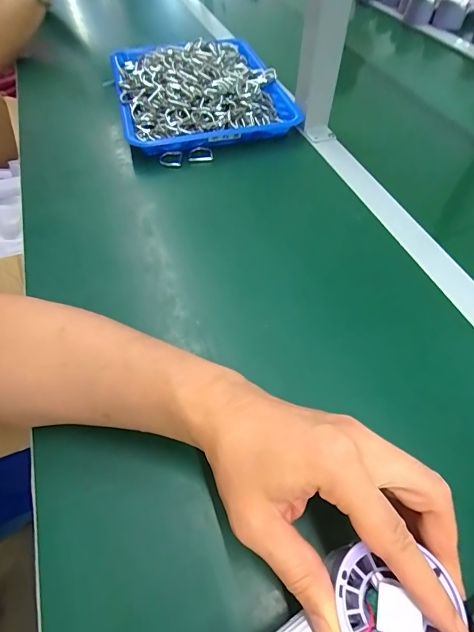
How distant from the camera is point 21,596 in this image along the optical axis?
13.77 inches

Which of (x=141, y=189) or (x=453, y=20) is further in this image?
(x=453, y=20)

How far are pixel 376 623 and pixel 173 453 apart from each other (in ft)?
0.510

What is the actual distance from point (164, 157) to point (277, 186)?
16.1cm

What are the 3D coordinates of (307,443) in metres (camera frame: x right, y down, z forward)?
(0.036, 0.066, 0.189)

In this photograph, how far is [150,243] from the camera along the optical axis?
16.67 inches

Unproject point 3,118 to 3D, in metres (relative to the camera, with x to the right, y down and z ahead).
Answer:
(-0.423, -0.357, 0.670)

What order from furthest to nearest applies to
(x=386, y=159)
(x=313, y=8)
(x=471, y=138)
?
(x=386, y=159) → (x=471, y=138) → (x=313, y=8)

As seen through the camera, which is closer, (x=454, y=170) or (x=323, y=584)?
(x=323, y=584)

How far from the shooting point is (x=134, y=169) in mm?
507

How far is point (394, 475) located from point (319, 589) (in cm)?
6.8

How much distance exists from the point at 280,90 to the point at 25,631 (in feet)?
2.380

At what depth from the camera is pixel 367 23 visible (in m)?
0.981

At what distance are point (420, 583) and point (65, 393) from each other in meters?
0.225

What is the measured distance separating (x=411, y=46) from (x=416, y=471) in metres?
1.003

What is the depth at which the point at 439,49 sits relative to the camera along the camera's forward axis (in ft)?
2.622

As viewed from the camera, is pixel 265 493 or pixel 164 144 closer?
pixel 265 493

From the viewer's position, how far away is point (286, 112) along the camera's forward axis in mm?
578

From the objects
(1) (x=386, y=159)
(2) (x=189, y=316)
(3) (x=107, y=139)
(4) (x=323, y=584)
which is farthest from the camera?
(1) (x=386, y=159)

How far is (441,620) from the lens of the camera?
0.556 feet

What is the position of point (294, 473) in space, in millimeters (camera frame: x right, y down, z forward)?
(29, 79, 185)

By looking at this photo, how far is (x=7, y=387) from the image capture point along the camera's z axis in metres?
0.245

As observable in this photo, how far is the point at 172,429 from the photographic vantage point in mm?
240
